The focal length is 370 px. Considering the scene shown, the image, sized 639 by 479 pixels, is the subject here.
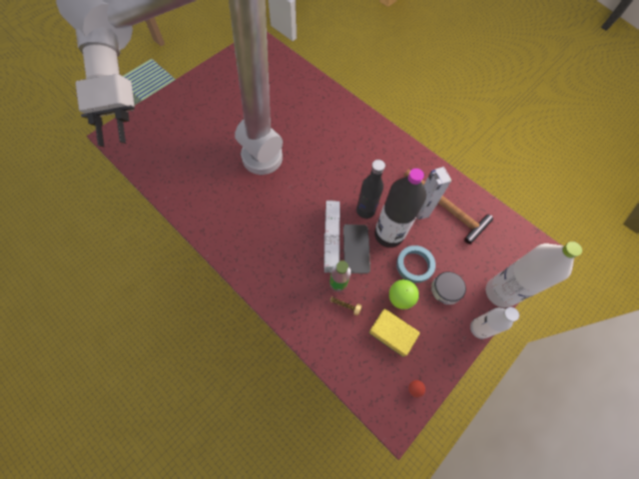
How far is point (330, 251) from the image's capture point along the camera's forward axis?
3.348 ft

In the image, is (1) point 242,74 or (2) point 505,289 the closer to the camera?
(1) point 242,74

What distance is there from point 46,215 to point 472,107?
2321mm

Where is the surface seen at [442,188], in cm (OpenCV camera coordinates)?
(31.9, -13.3, 96.7)

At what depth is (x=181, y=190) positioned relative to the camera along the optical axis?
1144mm

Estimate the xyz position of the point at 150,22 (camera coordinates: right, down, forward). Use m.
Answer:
(-0.974, -1.250, 2.152)

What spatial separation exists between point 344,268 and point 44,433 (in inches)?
55.22

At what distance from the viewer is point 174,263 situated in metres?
1.722

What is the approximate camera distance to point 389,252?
107.5cm

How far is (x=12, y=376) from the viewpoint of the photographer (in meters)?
1.510

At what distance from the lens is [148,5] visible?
2.337 feet

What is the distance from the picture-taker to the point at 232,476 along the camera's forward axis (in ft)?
4.551

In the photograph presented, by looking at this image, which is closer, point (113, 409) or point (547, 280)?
point (547, 280)

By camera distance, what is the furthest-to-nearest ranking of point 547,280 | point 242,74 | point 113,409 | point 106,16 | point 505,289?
point 113,409, point 505,289, point 242,74, point 547,280, point 106,16

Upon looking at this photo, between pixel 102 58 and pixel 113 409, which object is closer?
pixel 102 58

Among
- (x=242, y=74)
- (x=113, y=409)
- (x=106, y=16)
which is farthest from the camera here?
(x=113, y=409)

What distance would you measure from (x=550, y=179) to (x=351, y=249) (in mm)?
1474

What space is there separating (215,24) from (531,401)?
260.9 cm

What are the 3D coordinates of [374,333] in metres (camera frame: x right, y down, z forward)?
(0.140, 0.239, 0.947)

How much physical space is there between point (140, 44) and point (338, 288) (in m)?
2.191

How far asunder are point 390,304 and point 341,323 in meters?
0.144

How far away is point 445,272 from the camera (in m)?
1.016

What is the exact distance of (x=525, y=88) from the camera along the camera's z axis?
2.221 metres
